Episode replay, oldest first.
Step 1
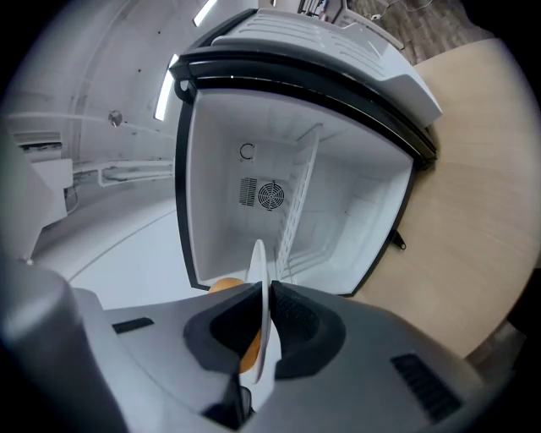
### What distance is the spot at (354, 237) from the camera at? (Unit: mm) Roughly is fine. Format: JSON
{"answer_mm": 319}

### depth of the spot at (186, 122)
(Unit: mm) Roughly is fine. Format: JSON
{"answer_mm": 135}

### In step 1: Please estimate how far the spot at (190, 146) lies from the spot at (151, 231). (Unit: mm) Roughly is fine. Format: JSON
{"answer_mm": 1159}

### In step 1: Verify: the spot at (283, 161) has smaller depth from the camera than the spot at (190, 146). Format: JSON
{"answer": false}

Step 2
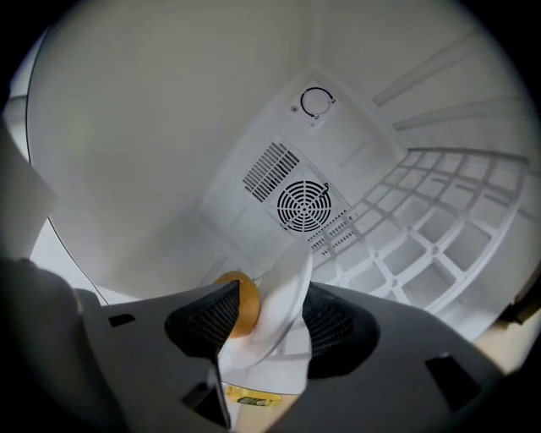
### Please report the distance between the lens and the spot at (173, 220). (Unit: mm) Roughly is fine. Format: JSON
{"answer_mm": 164}

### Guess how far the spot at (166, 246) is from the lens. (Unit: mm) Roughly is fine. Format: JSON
{"answer_mm": 159}

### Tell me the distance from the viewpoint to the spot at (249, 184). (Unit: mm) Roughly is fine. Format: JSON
{"answer_mm": 182}

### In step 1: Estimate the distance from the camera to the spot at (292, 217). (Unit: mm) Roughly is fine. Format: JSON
{"answer_mm": 270}

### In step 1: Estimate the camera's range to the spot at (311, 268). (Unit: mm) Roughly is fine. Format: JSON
{"answer_mm": 353}

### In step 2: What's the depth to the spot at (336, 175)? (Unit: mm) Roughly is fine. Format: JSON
{"answer_mm": 151}

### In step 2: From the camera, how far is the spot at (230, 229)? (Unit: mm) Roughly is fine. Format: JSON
{"answer_mm": 221}

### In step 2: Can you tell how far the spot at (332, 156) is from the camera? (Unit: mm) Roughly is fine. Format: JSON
{"answer_mm": 144}

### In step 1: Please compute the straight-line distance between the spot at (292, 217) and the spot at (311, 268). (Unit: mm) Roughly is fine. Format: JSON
{"answer_mm": 187}

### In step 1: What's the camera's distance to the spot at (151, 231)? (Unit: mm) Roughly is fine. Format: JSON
{"answer_mm": 853}

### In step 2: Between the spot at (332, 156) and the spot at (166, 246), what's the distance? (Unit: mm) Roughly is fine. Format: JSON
{"answer_mm": 267}

